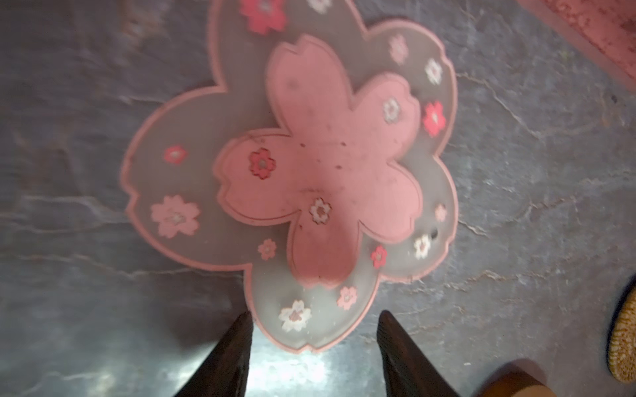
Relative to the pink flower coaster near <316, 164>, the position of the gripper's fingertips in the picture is lower.
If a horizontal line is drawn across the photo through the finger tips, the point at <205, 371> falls below it.
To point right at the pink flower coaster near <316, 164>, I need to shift 0.000 meters to the right and 0.055 meters up.
